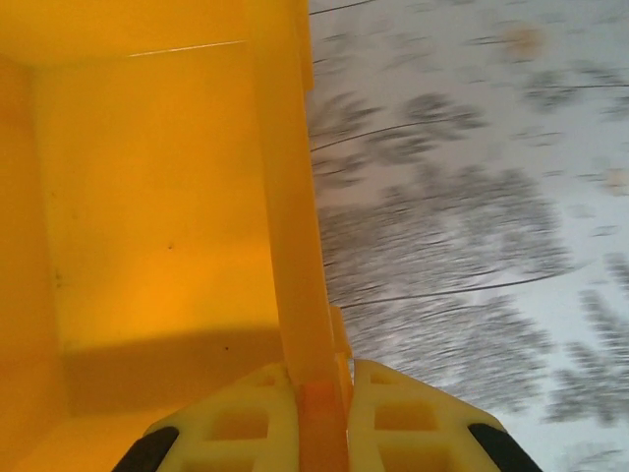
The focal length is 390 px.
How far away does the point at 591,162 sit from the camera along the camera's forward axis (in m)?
0.151

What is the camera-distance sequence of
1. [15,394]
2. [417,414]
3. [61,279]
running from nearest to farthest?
[417,414] < [15,394] < [61,279]

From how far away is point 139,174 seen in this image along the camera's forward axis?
151 millimetres

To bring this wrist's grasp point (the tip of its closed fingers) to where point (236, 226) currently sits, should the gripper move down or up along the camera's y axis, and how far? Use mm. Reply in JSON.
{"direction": "up", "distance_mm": 39}

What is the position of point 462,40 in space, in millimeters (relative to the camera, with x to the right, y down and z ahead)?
(58, -78, 153)

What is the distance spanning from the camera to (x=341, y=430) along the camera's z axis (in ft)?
0.223

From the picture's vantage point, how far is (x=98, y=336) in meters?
0.151

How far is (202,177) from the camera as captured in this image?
15.1 cm

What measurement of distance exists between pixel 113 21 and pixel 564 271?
19.2 centimetres

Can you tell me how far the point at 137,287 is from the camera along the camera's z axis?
15.1cm

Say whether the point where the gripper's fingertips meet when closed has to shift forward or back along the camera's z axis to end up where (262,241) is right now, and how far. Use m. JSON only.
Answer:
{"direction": "forward", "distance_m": 0.057}

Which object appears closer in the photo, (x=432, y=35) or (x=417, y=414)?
(x=417, y=414)

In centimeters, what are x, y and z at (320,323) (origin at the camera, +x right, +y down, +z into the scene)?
(0.1, 1.7, 7.6)

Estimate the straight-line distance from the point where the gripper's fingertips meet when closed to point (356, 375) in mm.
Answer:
14

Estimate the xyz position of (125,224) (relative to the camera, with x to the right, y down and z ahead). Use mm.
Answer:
(-76, -4, 151)

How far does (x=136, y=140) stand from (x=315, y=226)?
4.30 inches

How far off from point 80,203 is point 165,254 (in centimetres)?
3.9

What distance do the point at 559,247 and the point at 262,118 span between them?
134 mm

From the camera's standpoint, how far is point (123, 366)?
0.496ft

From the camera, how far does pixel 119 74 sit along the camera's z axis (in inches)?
5.89

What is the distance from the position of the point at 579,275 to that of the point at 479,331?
4.6cm

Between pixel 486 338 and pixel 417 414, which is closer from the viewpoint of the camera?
pixel 417 414

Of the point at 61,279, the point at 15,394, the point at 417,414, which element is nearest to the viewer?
the point at 417,414

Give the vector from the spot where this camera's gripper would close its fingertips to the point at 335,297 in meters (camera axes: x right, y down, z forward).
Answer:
(0.006, -0.011, 0.061)

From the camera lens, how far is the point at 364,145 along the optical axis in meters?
0.154

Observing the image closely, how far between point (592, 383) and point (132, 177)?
20.0 centimetres

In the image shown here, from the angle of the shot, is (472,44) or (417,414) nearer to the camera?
(417,414)
